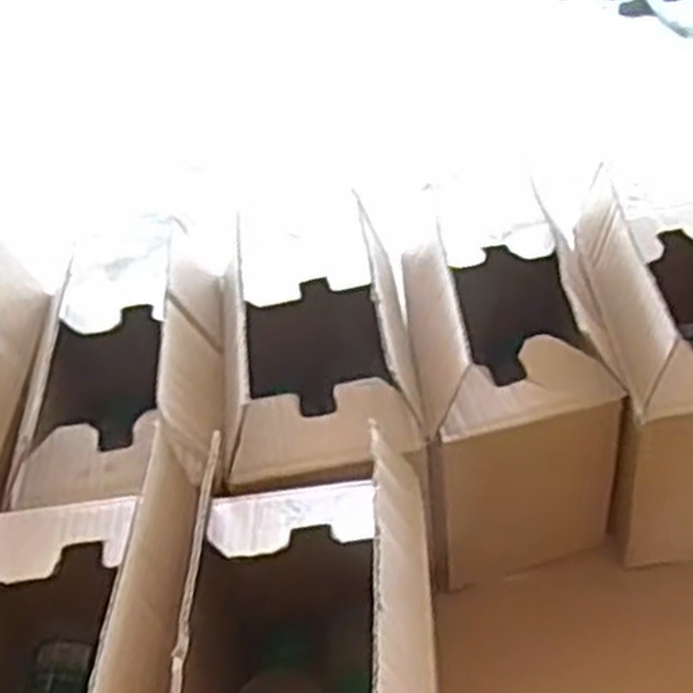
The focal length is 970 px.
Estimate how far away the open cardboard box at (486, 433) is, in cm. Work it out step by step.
Endpoints: (435, 218), (481, 582)
Real span: about 27.4 cm
Apparent span = sqrt((481 - 435)^2 + (582 - 218)^2) = 367 px
Distance = focal length * real span / apparent span = 970 * 27.4 / 367 = 72.4 cm
